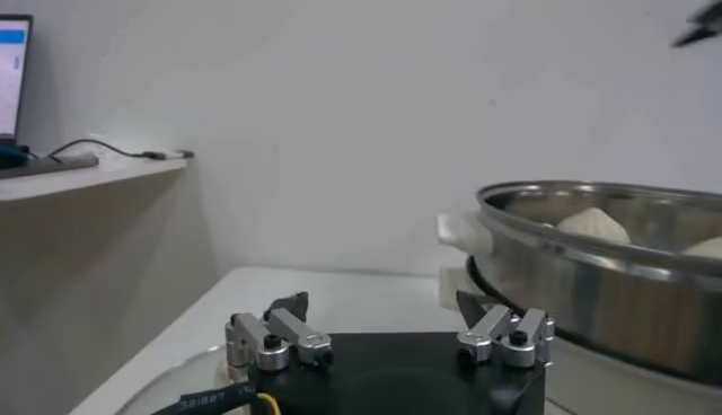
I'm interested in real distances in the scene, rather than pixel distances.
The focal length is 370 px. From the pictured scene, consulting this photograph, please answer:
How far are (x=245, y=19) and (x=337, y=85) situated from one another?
192 millimetres

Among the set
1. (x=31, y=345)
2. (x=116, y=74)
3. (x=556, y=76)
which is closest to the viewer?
(x=556, y=76)

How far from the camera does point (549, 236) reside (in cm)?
24.7

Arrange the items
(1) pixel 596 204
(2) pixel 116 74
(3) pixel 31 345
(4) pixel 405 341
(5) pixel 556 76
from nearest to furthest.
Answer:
(4) pixel 405 341 < (1) pixel 596 204 < (5) pixel 556 76 < (2) pixel 116 74 < (3) pixel 31 345

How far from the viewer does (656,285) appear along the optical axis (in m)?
0.21

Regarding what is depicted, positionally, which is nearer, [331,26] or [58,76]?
[331,26]

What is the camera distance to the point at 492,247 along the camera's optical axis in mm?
308

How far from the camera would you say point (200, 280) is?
75.9 centimetres

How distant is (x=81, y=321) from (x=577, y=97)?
3.564 ft

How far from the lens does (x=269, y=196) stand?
0.70m

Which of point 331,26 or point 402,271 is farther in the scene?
point 402,271

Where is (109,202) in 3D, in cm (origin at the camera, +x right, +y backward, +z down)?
(-51.0, -73.6, -1.7)

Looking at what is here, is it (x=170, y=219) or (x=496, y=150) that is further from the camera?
(x=170, y=219)

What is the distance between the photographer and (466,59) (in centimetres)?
60.6

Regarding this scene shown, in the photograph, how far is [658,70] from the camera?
0.58 meters

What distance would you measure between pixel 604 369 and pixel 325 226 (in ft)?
1.73

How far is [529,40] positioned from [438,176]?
26.0 centimetres

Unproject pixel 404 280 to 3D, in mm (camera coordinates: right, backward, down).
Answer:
(74, -689, 128)

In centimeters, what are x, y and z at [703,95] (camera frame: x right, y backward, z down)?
(53.7, -58.2, -18.3)

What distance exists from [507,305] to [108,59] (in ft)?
2.55

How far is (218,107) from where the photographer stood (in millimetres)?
670

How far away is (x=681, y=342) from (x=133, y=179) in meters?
0.82

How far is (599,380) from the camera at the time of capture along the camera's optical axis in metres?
0.24
